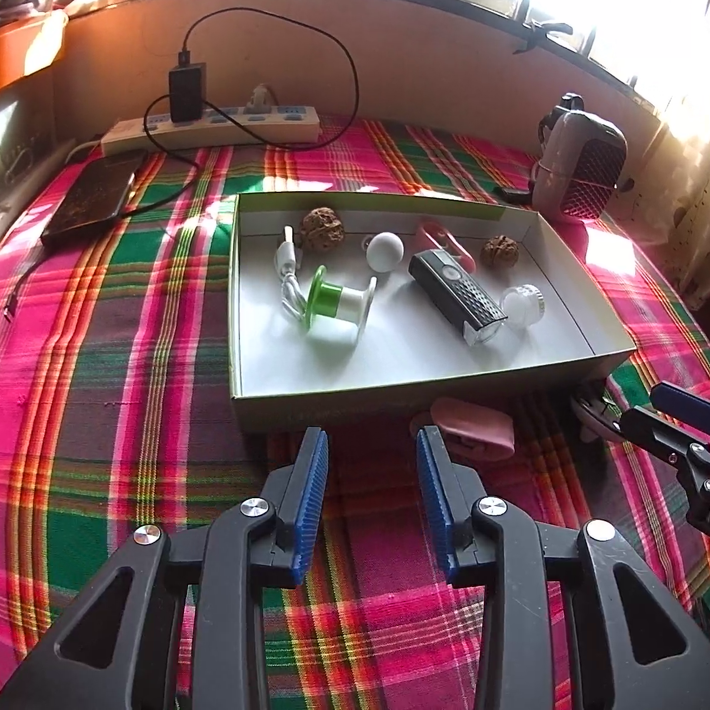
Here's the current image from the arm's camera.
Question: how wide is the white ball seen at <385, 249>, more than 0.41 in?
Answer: Yes

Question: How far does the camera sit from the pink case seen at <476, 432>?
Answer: 15.0 cm

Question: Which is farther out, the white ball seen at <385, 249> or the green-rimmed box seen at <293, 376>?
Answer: The white ball

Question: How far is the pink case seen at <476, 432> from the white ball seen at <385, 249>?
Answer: 12.5 cm

